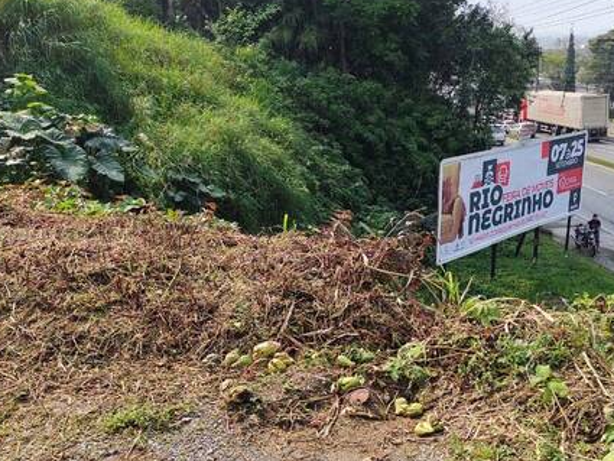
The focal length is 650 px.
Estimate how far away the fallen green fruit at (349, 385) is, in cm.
349.7
